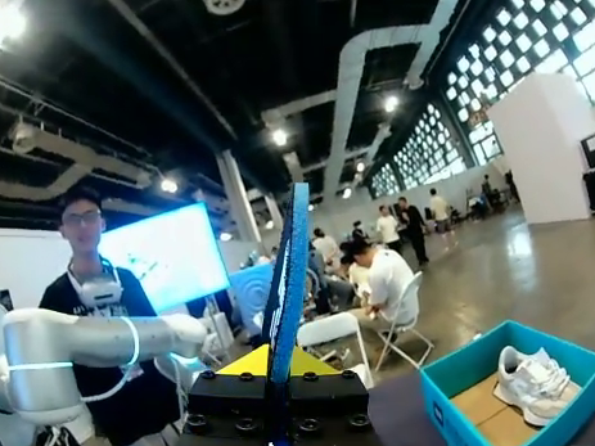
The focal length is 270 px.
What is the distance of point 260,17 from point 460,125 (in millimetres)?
5711

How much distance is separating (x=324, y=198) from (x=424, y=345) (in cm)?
606.8

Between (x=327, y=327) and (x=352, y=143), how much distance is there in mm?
7254

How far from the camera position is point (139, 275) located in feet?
5.309

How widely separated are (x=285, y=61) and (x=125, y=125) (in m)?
3.523

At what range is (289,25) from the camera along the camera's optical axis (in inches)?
156.81

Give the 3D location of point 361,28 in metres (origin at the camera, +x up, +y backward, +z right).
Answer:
(3.963, -4.357, 1.354)

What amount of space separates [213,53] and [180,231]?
158.01 inches

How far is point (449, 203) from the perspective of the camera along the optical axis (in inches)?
272.16

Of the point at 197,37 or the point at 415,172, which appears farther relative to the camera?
the point at 415,172

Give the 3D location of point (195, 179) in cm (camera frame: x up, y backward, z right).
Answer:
(124.1, -702.2, -276.6)

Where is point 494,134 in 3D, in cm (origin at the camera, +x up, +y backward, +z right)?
(226.7, -507.8, 480.9)

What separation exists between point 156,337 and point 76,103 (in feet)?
16.810

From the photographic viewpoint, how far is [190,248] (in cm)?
178.3

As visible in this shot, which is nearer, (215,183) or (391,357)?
(391,357)

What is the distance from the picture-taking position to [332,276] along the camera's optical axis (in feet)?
12.160

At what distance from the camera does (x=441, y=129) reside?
22.231 ft

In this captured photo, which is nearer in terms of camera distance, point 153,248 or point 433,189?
point 153,248

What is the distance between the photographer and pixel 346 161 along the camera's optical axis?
814.7 cm

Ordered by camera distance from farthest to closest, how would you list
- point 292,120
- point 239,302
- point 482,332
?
point 292,120 > point 239,302 > point 482,332

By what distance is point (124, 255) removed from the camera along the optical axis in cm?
159.9

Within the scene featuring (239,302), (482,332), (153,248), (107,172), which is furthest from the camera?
(107,172)

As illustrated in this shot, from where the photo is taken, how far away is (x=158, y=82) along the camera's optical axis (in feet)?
13.316
